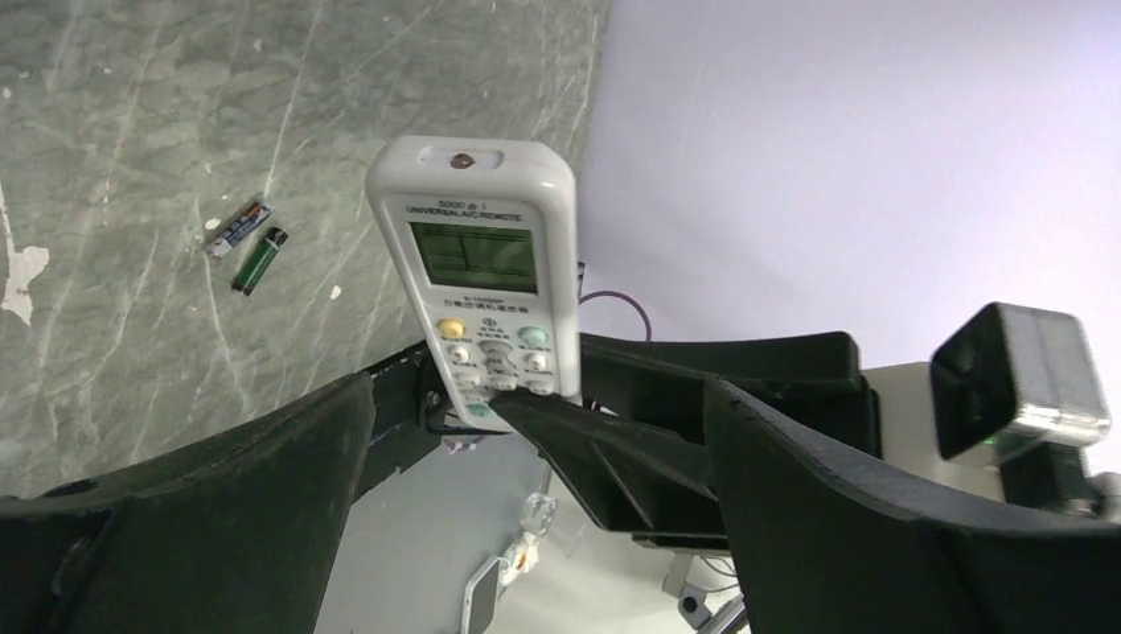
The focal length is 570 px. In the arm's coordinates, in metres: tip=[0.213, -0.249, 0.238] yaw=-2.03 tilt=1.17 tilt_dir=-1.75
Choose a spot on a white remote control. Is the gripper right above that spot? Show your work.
White remote control: pixel (472, 197)
Where the gripper would land: (23, 221)
Offset right in the picture ≈ 0.000 m
Offset up in the picture ≈ 0.050 m
Picture right, in the arm's axes = (cos(yaw), sin(yaw)) = (cos(-2.03), sin(-2.03)) = (-0.443, -0.896)
Picture up, in the arm's axes = (-sin(yaw), cos(yaw)) = (0.896, -0.443)
Move = offset right × picture right + offset up × picture up = 0.000 × (-0.443, -0.896) + 0.050 × (0.896, -0.443) = (0.045, -0.022) m
Target = tip + move = (0.213, -0.249) + (0.045, -0.022) = (0.258, -0.271) m
Distance to move = √(0.045² + (-0.022)²) = 0.050 m
Lined up (within 0.02 m)? 0.050 ≥ 0.02, so no
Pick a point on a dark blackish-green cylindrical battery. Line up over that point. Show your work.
Dark blackish-green cylindrical battery: pixel (274, 238)
Where the gripper would land: (23, 221)
Offset right in the picture ≈ 0.101 m
Offset up in the picture ≈ -0.055 m
Picture right, in the arm's axes = (cos(yaw), sin(yaw)) = (cos(-2.03), sin(-2.03)) = (-0.443, -0.896)
Picture up, in the arm's axes = (-sin(yaw), cos(yaw)) = (0.896, -0.443)
Move = offset right × picture right + offset up × picture up = 0.101 × (-0.443, -0.896) + (-0.055) × (0.896, -0.443) = (-0.094, -0.066) m
Target = tip + move = (0.213, -0.249) + (-0.094, -0.066) = (0.119, -0.315) m
Distance to move = √((-0.094)² + (-0.066)²) = 0.115 m
Lined up already (within 0.02 m)? 0.115 ≥ 0.02, so no
